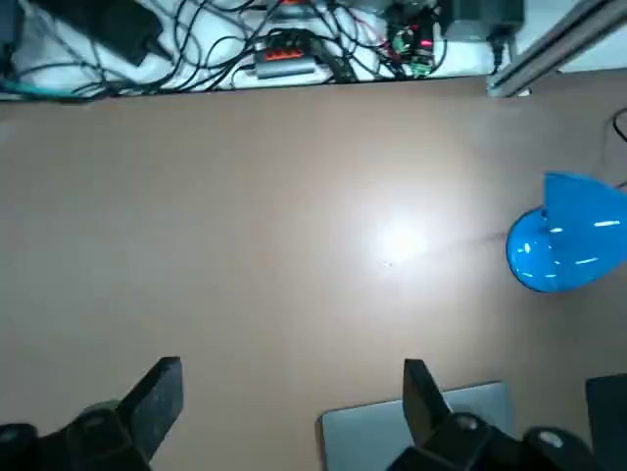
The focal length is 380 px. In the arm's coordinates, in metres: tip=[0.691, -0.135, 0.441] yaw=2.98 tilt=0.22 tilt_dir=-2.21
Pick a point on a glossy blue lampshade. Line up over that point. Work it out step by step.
Glossy blue lampshade: at (564, 244)
Spot straight below the gripper: (285, 292)
Offset right in the picture ~ 0.252 m
Offset up in the picture ~ 0.059 m
Picture right, in the arm's axes = (cos(yaw), sin(yaw)) = (cos(2.98), sin(2.98)) = (-0.987, 0.161)
Picture up, in the arm's axes = (-sin(yaw), cos(yaw)) = (-0.161, -0.987)
Move = offset right * picture right + offset up * picture up = 0.252 * (-0.987, 0.161) + 0.059 * (-0.161, -0.987) = (-0.258, -0.018) m
Goal = tip + move = (0.691, -0.135) + (-0.258, -0.018) = (0.433, -0.153) m
Distance to move = sqrt((-0.258)**2 + (-0.018)**2) = 0.259 m
Lined up before moving (within 0.02 m)? 0.259 >= 0.02, so no
